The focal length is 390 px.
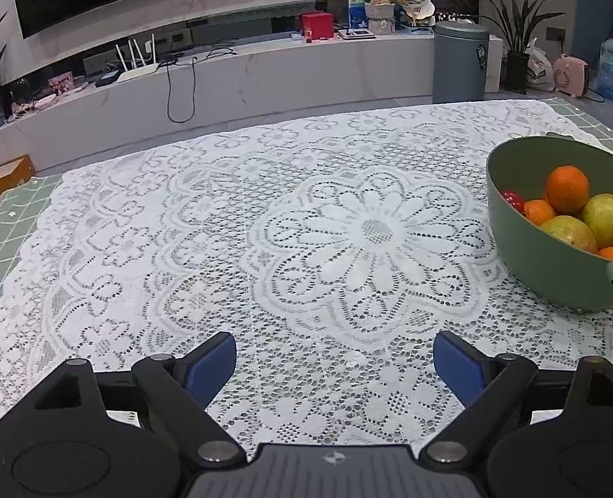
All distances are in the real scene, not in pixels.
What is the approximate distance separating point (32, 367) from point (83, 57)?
1.98 meters

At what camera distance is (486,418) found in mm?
68

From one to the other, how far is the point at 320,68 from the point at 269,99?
0.27 meters

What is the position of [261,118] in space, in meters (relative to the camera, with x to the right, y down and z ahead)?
(-0.215, -0.600, 1.726)

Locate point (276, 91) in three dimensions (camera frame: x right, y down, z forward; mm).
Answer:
(-146, -720, 1683)

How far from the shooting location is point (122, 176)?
545mm

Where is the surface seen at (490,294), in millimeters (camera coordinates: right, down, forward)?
(154, 39, 301)

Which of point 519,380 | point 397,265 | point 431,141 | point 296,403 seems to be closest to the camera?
point 519,380

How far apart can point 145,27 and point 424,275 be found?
1.91 meters

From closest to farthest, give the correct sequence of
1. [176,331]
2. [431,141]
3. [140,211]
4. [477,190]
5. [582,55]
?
[176,331]
[477,190]
[140,211]
[431,141]
[582,55]

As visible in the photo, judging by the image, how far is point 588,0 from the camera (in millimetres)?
1634

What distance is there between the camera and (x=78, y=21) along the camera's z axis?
1.47 meters

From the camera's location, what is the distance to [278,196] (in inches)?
17.64

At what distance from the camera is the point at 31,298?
1.175 feet

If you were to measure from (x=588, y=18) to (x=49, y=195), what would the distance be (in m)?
2.92

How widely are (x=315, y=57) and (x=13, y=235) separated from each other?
4.900 ft

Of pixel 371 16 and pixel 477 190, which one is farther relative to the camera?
pixel 371 16

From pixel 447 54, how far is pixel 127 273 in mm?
1626

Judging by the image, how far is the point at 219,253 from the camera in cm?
38.0

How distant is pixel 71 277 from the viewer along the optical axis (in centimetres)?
38.0

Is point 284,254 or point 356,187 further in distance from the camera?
point 356,187

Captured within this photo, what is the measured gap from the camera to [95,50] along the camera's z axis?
1.61 metres

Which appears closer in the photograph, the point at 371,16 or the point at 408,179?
the point at 408,179
